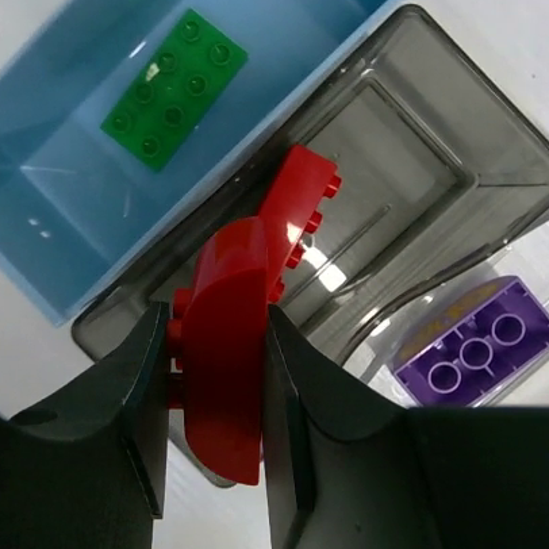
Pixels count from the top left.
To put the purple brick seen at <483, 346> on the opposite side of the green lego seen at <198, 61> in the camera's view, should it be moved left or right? left
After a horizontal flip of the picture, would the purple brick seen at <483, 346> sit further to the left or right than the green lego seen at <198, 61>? left
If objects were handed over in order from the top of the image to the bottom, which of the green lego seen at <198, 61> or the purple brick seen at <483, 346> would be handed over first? the green lego
